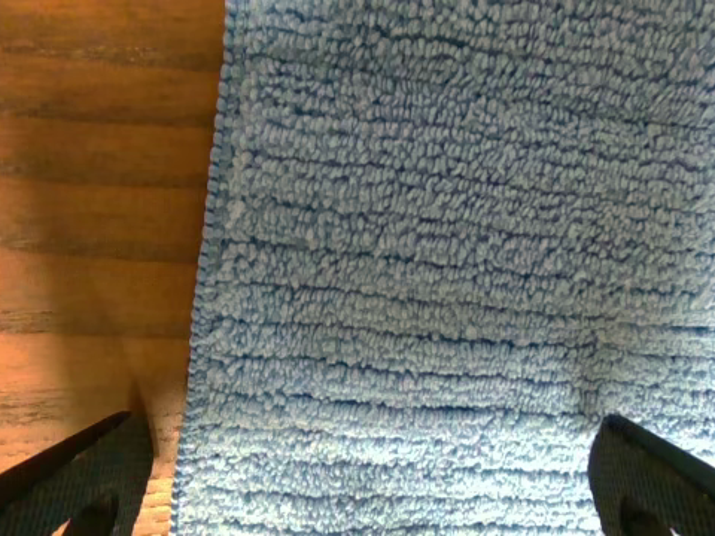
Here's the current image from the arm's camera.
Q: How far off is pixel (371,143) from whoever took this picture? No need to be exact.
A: 8 centimetres
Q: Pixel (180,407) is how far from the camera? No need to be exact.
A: 9 centimetres
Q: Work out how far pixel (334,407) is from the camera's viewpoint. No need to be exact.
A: 10 centimetres
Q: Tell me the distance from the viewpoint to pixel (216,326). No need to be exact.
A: 9 centimetres
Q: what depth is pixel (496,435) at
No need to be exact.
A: 10 centimetres
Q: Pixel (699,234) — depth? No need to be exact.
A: 9 centimetres
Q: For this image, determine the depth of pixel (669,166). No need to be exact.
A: 9 centimetres
